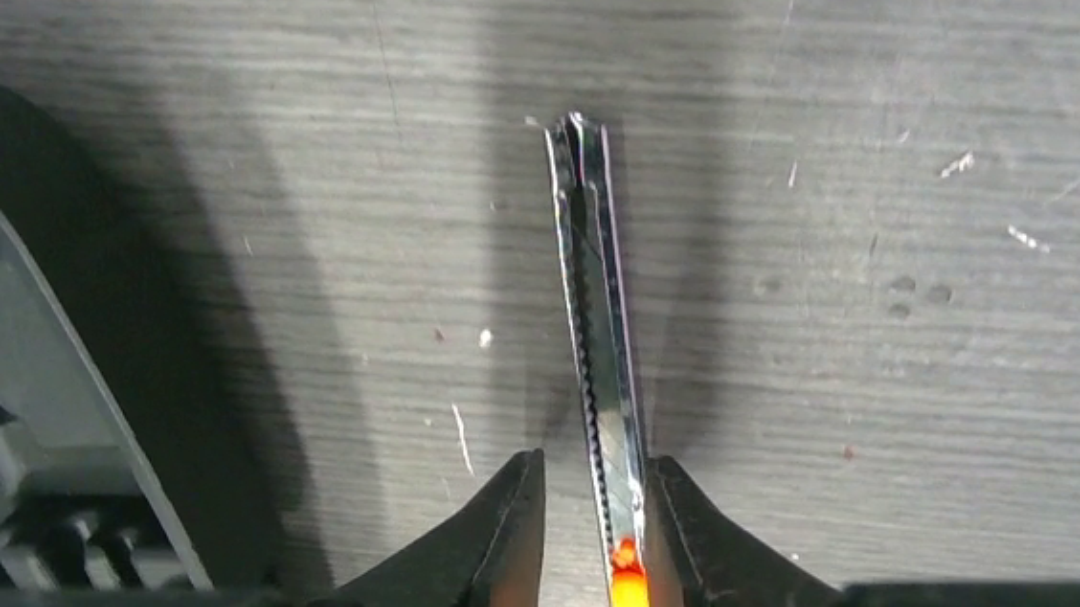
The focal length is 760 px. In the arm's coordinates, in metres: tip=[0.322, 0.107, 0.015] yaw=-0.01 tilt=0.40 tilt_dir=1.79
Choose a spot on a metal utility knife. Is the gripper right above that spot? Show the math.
Metal utility knife: pixel (577, 140)
Going straight down, the gripper lands at: (593, 458)
Gap right in the picture ≈ -0.002 m
Gap up in the picture ≈ 0.062 m
Picture right, in the arm's axes = (cos(yaw), sin(yaw)) = (cos(-0.01), sin(-0.01)) = (1.000, -0.010)
Picture up, in the arm's axes = (-sin(yaw), cos(yaw)) = (0.010, 1.000)
Move = gap right × picture right + gap up × picture up = -0.002 × (1.000, -0.010) + 0.062 × (0.010, 1.000) = (-0.001, 0.062) m
Goal = tip + move = (0.322, 0.107) + (-0.001, 0.062) = (0.321, 0.169) m
Length of the move = √((-0.001)² + 0.062²) = 0.062 m
Lined up (within 0.02 m)? 0.062 ≥ 0.02, so no
